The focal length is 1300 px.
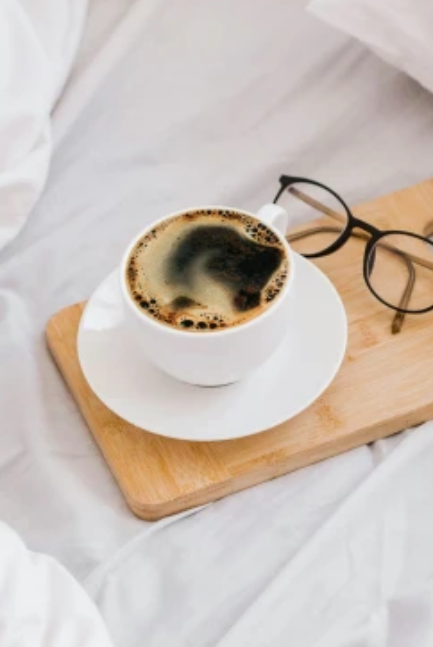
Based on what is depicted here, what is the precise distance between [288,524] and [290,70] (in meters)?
0.34

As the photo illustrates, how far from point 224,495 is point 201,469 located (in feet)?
0.06

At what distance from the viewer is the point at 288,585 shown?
64 cm

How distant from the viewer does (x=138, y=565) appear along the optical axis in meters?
0.66

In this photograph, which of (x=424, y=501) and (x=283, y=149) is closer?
(x=424, y=501)

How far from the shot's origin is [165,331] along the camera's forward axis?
0.66m

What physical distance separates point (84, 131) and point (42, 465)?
0.26 m

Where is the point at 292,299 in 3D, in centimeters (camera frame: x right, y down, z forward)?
(4, -1, 70)

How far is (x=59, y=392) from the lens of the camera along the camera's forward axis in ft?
2.42

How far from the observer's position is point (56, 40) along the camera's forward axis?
852mm

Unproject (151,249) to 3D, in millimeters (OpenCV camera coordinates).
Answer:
(-35, -40, 698)

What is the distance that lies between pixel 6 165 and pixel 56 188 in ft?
0.14

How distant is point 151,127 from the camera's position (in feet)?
2.80

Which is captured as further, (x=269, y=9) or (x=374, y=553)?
(x=269, y=9)

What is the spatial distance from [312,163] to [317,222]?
0.06m

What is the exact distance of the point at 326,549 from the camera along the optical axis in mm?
656

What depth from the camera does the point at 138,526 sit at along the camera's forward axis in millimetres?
679

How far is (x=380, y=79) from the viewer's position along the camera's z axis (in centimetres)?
87

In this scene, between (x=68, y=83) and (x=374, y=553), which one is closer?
(x=374, y=553)

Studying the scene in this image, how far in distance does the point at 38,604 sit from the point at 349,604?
0.15 m

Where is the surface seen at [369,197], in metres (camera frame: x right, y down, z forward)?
(0.10, -0.08, 0.82)
